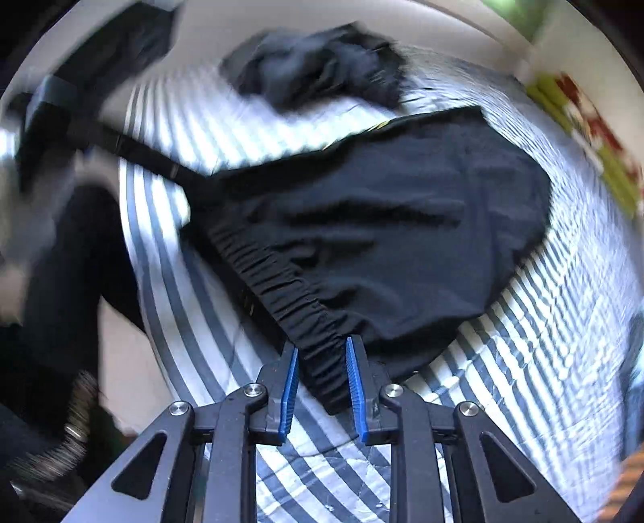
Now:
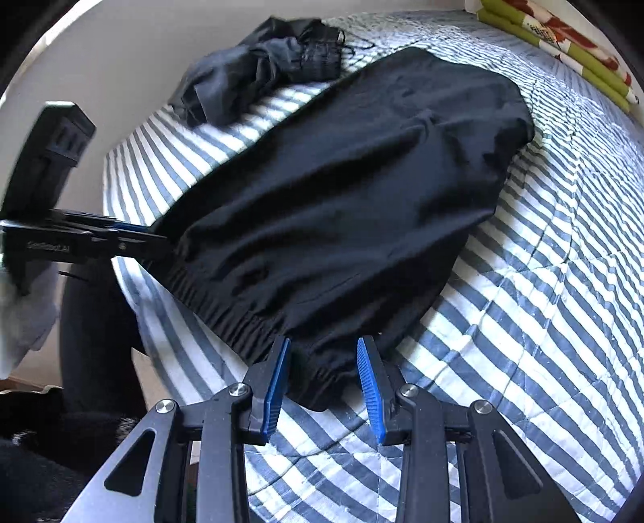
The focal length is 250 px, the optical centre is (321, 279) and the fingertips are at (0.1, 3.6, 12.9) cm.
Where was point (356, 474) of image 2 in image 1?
[345, 478]
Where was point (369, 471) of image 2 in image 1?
[356, 476]
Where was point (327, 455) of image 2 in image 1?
[322, 457]
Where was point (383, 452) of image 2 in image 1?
[372, 461]
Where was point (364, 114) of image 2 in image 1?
[426, 160]
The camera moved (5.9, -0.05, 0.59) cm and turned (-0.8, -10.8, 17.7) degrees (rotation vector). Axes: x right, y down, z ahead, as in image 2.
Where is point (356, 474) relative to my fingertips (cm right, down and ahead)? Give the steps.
In image 1: (345, 478)
Lens distortion: too large to triangulate
Estimated depth ≈ 11.7 cm
Right of the camera ≈ 2.1 cm
Down from the camera ≈ 11.9 cm
From the fingertips = (right, down, depth) - fingertips = (2.1, 11.9, 11.7) - (0.1, 3.6, 12.9) = (2.0, 8.3, -1.2) cm
Between the fingers? no
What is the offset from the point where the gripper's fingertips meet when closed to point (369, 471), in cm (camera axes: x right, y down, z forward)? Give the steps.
In image 1: (356, 476)
Lens distortion: too large to triangulate
Estimated depth ≈ 11.6 cm
Right of the camera ≈ 2.9 cm
Down from the camera ≈ 11.7 cm
From the fingertips = (right, down, depth) - fingertips = (2.9, 11.7, 11.6) - (0.1, 3.6, 12.9) = (2.8, 8.1, -1.3) cm
Between the fingers? no
